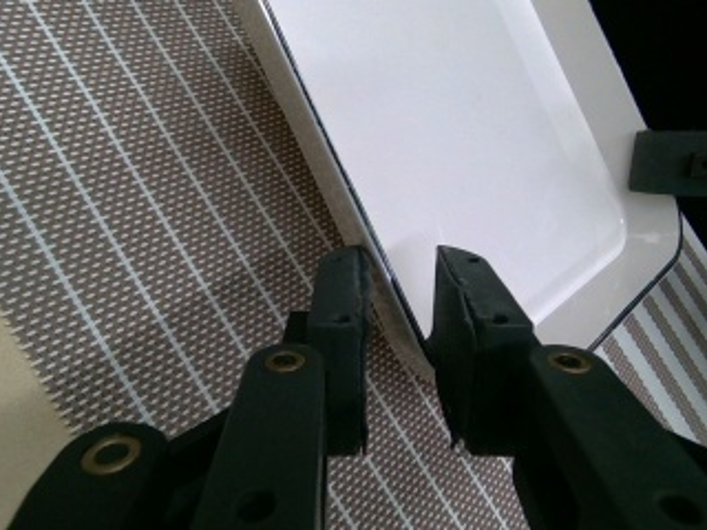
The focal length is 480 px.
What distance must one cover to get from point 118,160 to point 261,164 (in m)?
0.038

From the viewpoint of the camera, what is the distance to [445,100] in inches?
6.38

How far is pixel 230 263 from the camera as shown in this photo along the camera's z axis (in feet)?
0.404

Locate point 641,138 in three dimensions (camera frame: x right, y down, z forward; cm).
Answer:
(10.6, -4.7, 17.3)

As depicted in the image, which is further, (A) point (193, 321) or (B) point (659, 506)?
(A) point (193, 321)

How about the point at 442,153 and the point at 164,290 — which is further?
the point at 442,153

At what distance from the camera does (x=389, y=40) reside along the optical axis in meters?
0.151

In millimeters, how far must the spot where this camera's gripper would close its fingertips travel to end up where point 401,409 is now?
39

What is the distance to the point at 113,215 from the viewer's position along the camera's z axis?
0.369ft

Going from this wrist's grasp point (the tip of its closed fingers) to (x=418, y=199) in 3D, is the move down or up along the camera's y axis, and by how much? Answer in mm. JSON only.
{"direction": "up", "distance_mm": 27}

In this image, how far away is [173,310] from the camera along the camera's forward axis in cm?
11.2

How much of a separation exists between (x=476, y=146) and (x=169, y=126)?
0.099m

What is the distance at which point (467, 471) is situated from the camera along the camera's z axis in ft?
0.451

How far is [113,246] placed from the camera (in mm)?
110

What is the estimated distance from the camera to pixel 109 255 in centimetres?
10.9

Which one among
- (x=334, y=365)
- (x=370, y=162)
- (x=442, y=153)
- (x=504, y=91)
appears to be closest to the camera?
(x=334, y=365)

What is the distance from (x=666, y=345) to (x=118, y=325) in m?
0.225

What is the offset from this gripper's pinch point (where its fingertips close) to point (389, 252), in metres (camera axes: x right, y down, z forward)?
(-0.001, -0.011, 0.016)

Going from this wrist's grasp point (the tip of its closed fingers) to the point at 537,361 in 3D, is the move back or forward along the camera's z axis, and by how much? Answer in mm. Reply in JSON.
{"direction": "back", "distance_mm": 46}

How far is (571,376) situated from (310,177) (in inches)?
3.98

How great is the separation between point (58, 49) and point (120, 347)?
0.251ft

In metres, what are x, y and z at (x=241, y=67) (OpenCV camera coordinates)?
(-0.034, -0.061, 0.147)

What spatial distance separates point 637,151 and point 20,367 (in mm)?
198

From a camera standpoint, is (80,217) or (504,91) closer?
(80,217)

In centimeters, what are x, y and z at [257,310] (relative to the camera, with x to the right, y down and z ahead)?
(-2.4, 1.2, 12.2)

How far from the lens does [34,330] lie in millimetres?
97

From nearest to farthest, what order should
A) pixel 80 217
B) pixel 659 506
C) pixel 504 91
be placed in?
1. pixel 659 506
2. pixel 80 217
3. pixel 504 91
